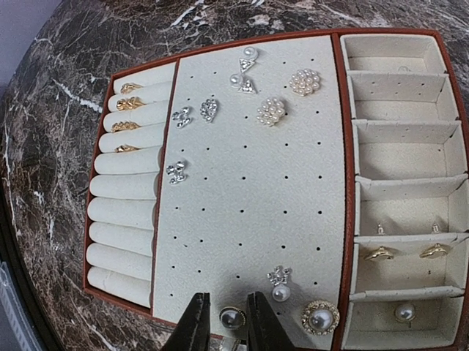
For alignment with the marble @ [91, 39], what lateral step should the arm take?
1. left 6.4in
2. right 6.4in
1.
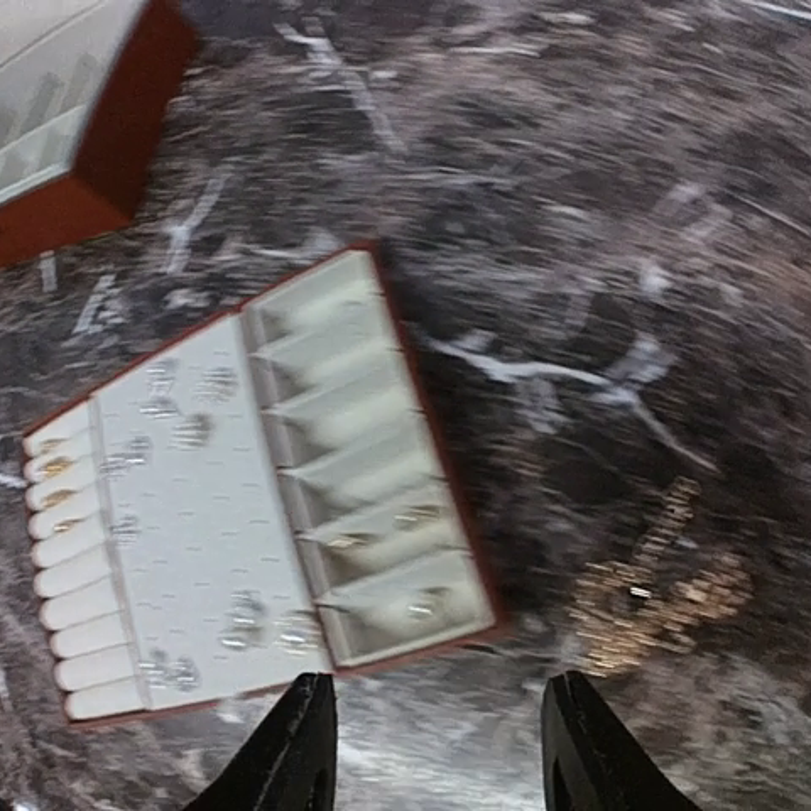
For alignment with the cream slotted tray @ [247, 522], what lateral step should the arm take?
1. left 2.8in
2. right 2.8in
1.
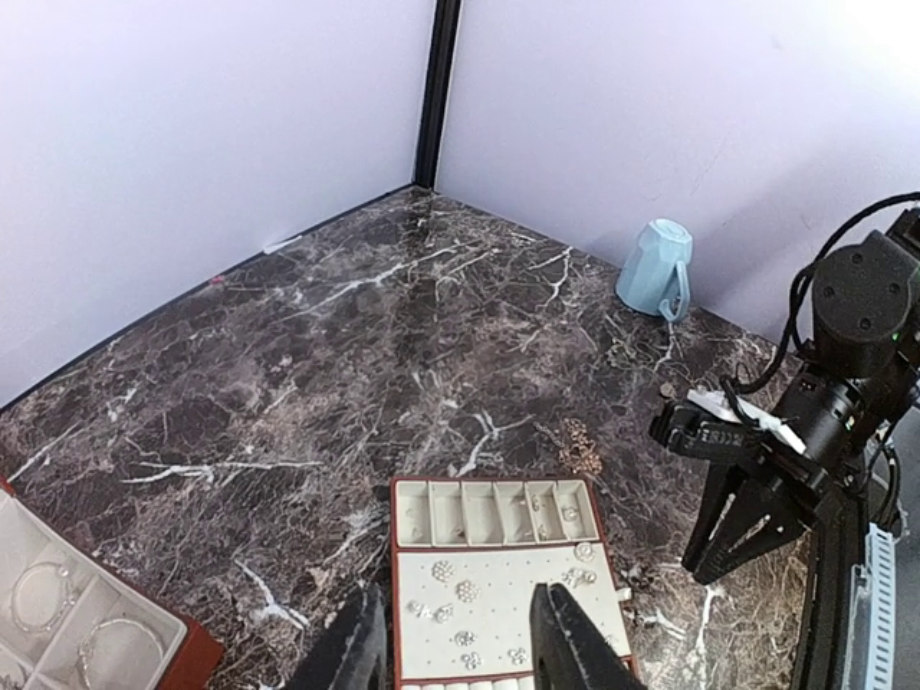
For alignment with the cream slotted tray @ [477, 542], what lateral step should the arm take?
right 0.7in
